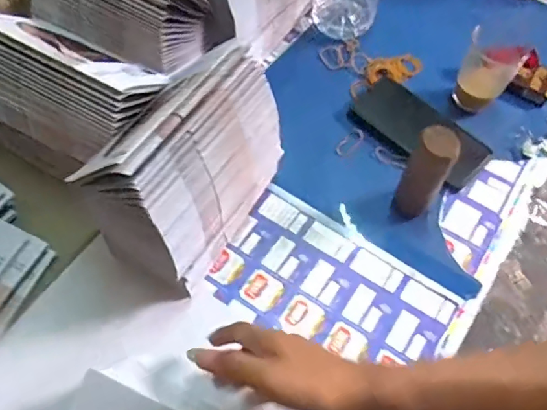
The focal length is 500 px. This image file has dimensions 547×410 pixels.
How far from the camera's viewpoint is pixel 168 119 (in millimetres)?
394

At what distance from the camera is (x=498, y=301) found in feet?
4.440

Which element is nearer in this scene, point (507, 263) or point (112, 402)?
point (112, 402)

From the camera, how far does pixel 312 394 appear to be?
1.093ft

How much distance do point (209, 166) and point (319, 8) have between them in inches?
15.35

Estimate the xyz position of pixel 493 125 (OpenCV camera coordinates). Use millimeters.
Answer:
(272, -99, 620)

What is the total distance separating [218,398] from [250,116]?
251 mm

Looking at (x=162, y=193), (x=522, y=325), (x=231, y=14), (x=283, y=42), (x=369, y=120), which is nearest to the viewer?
(x=162, y=193)

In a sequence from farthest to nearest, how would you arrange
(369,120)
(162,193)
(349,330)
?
(369,120) → (349,330) → (162,193)

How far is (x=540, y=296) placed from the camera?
136.7 cm

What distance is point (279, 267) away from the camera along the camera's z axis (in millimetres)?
516

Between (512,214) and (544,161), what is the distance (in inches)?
3.31

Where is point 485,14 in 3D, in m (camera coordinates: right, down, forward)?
(0.310, -0.279, 0.737)

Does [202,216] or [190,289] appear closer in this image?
[202,216]

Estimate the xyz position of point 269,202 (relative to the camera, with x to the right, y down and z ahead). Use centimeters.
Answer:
(-0.5, -0.3, 56.1)

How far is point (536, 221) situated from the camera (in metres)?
1.450

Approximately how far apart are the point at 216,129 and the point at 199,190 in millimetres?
53

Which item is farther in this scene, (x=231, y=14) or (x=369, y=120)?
(x=369, y=120)

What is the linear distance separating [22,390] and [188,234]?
213 millimetres

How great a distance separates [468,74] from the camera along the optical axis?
0.607 metres

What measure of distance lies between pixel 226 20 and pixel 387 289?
33.9cm

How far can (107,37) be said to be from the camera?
0.534 m

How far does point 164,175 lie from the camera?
1.283 ft
